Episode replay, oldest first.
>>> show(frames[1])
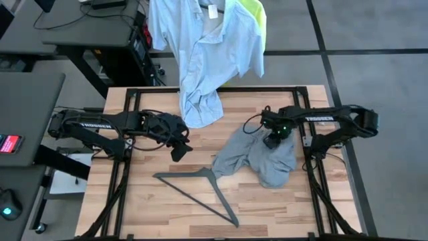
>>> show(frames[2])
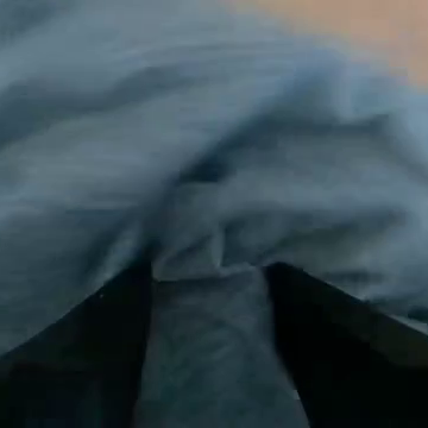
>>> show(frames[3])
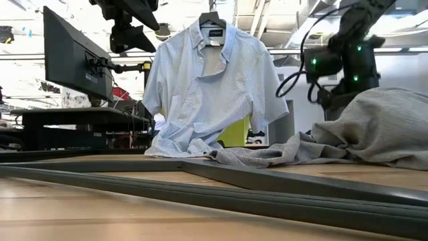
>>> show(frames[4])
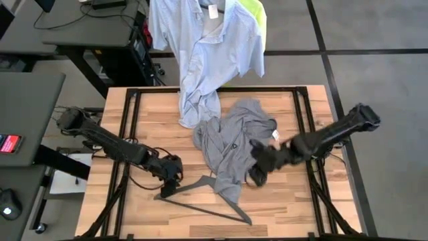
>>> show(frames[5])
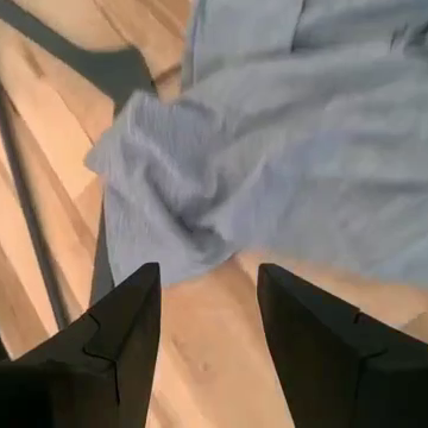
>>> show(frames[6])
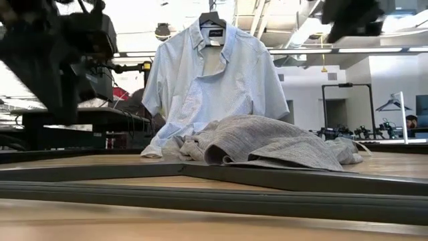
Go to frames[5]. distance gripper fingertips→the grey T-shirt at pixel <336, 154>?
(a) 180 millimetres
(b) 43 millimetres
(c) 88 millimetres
a
